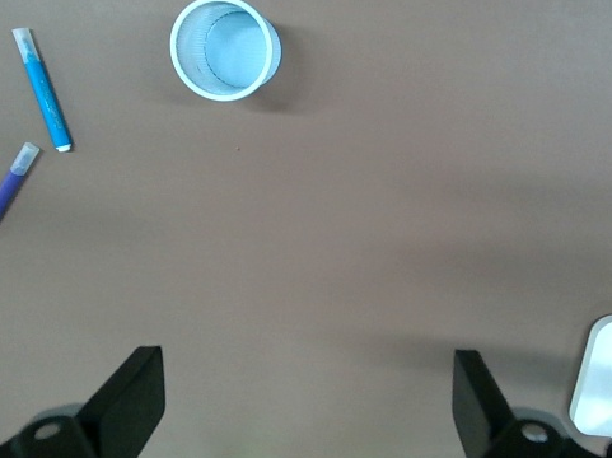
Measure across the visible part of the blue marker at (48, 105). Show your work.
Actual span ≈ 13.3 cm
Edges: (20, 28), (65, 150)
Span in pixels = √((65 - 20)² + (150 - 28)²) = 130 px
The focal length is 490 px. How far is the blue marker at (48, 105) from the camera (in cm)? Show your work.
Distance = focal length × actual span / span in pixels = 490 × 13.3 / 130 = 50.1 cm
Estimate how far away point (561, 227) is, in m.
0.579
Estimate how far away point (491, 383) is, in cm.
12.5
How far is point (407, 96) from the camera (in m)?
0.539
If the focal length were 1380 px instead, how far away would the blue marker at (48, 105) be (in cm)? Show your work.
Distance = focal length × actual span / span in pixels = 1380 × 13.3 / 130 = 141.2 cm
